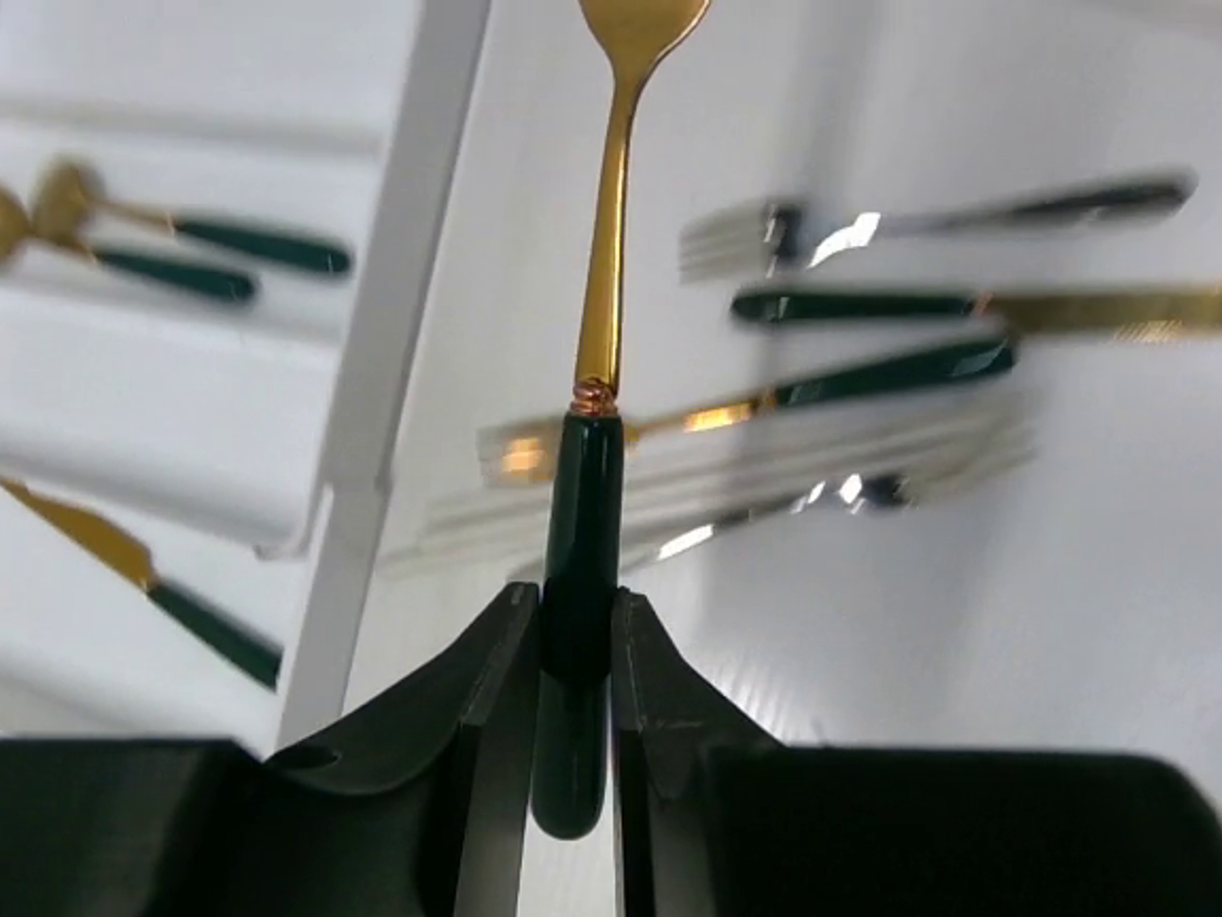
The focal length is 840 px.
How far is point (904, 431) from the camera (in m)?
0.291
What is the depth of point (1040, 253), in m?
0.281
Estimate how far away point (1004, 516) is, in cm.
28.2
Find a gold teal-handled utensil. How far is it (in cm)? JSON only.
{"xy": [68, 196], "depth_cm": 37.6}
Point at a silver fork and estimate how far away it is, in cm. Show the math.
Location: (766, 238)
Edges: (679, 248), (1195, 187)
Size in the image = √((1195 - 679)² + (248 - 187)²) = 520 px
Actual size ≈ 17.1 cm
Depth = focal length · actual size / size in the image = 840 · 17.1 / 520 = 27.6 cm
